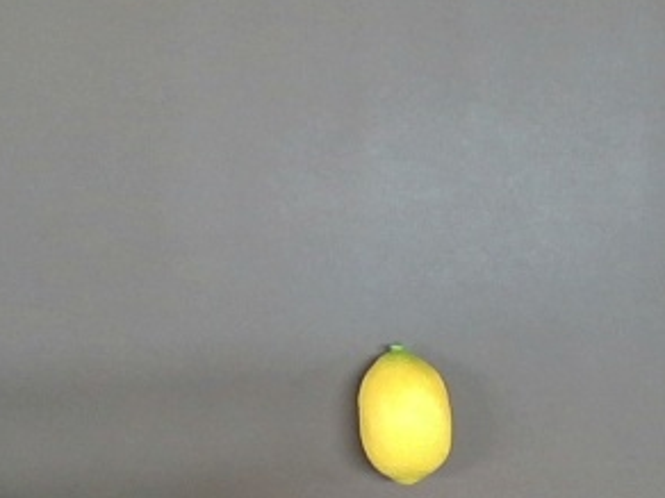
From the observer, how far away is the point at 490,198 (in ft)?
2.008

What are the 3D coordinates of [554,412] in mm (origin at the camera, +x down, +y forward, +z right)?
(116, 609, 156)

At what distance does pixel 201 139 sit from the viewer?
0.614 meters

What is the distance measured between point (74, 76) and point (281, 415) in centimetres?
27.2

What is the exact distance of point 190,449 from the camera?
0.611 meters

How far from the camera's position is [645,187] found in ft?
2.005

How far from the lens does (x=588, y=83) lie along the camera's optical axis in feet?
2.011

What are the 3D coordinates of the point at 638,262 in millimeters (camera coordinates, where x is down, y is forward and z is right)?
(10, 610, 213)

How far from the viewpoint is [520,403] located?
610 mm

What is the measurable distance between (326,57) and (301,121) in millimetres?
46

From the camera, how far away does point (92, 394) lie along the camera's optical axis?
0.612m

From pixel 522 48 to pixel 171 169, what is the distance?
0.253 meters

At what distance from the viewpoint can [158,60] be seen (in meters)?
0.615

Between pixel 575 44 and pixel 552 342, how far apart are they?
205mm

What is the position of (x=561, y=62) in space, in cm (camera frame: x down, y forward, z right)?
(-12.6, 61.3, 15.6)

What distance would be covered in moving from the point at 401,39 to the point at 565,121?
0.125m

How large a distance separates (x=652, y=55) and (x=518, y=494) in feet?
1.044

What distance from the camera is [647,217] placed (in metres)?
0.611
